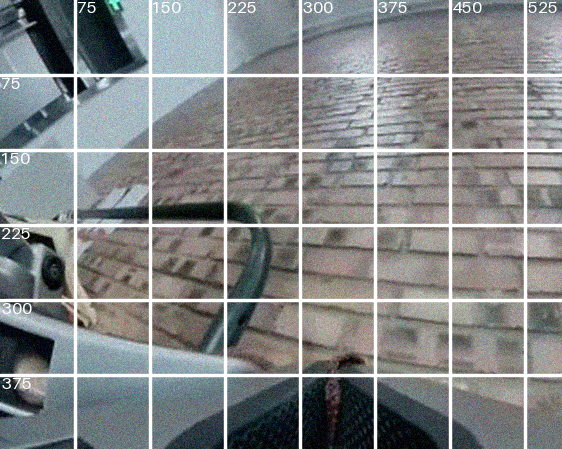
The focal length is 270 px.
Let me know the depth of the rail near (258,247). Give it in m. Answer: 0.26
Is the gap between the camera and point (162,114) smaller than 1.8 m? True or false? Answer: False.
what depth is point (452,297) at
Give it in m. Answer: 0.33
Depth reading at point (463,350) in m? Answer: 0.28
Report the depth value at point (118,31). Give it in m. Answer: 2.14
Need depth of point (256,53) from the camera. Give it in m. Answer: 3.62
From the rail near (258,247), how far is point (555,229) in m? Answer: 0.47
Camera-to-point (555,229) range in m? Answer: 0.31
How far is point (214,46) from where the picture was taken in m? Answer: 3.08
